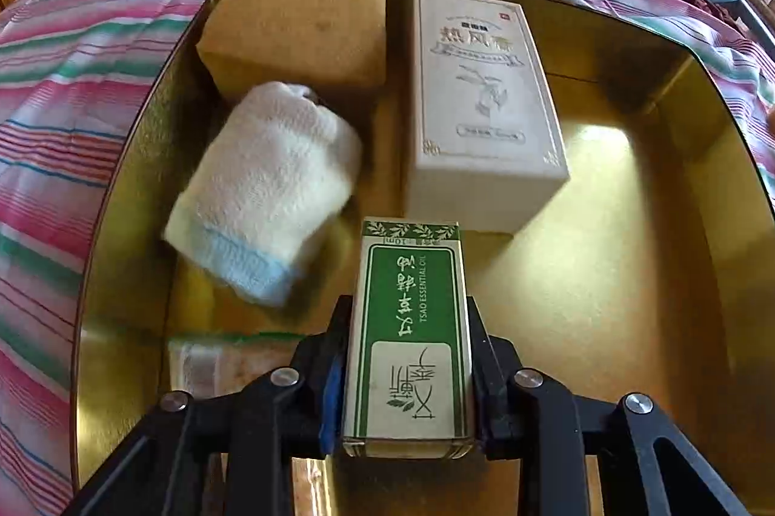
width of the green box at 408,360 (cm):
3.1
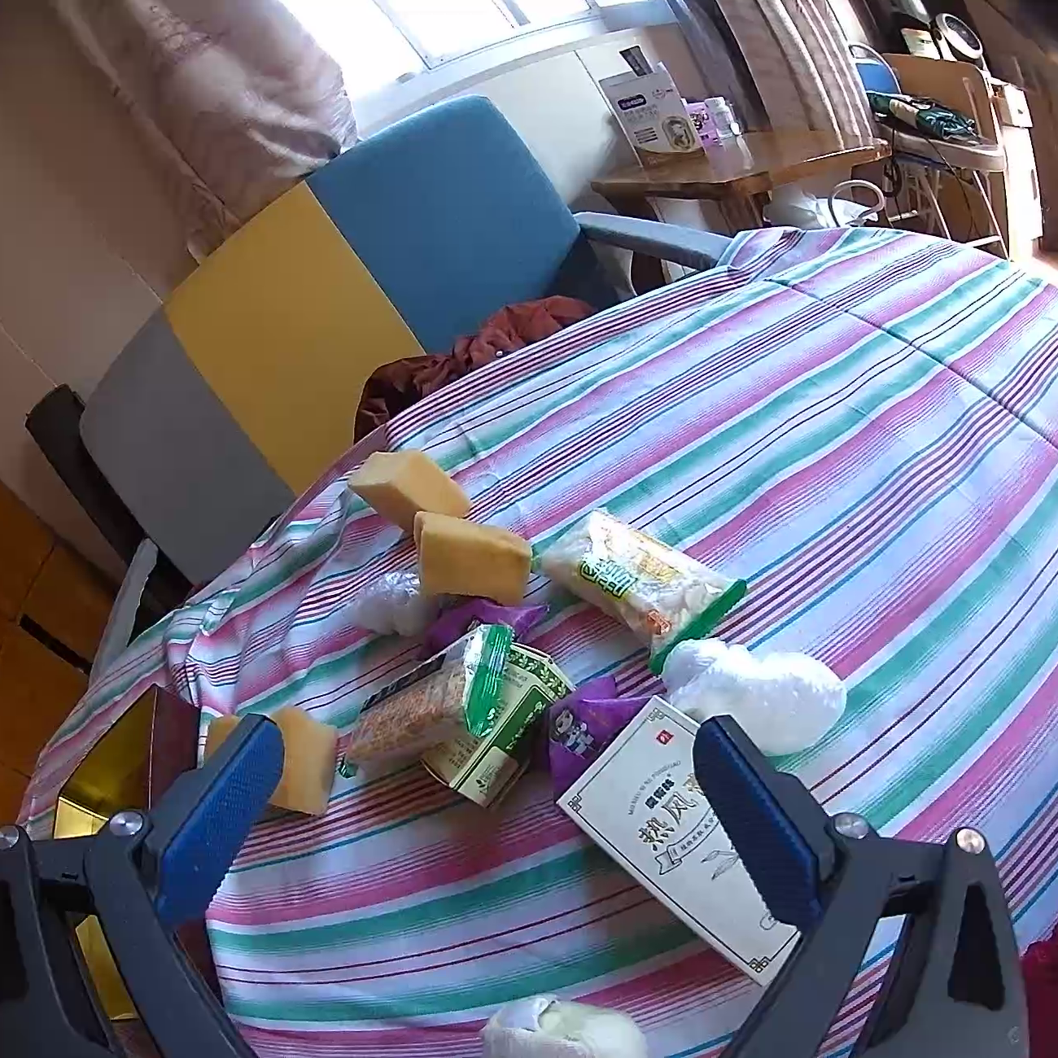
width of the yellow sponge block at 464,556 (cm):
3.7
